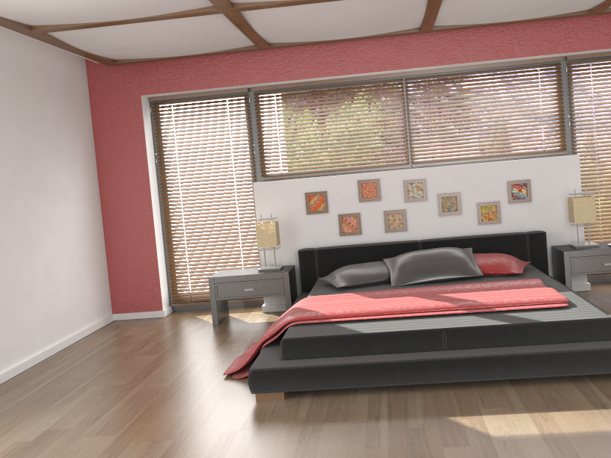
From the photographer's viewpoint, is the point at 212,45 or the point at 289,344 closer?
the point at 289,344

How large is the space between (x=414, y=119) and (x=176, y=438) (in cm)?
387

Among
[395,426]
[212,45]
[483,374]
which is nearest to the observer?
[395,426]

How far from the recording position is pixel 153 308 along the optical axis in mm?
6392

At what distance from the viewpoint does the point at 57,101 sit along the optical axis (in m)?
5.67

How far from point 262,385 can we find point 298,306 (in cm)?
88

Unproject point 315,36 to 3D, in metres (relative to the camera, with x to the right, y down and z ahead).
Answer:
(0.08, -1.55, 5.30)

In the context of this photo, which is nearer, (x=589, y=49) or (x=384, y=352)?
(x=384, y=352)

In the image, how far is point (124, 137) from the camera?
6272 millimetres

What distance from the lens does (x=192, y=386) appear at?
13.4 ft

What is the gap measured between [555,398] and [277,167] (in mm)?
3645

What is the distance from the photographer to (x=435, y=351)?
12.1 ft

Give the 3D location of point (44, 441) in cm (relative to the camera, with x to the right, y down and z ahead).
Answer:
(-131, 107, 341)

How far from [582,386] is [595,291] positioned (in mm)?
2527

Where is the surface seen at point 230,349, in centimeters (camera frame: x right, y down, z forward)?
(-55, 88, 492)

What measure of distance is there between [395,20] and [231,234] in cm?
257

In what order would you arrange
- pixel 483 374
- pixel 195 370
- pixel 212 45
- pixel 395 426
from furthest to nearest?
pixel 212 45 → pixel 195 370 → pixel 483 374 → pixel 395 426

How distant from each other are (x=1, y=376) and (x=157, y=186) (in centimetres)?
245

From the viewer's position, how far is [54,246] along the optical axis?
5436 millimetres

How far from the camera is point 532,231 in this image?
567cm

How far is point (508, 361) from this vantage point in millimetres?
3501

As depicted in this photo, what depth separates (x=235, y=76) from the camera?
6.10m
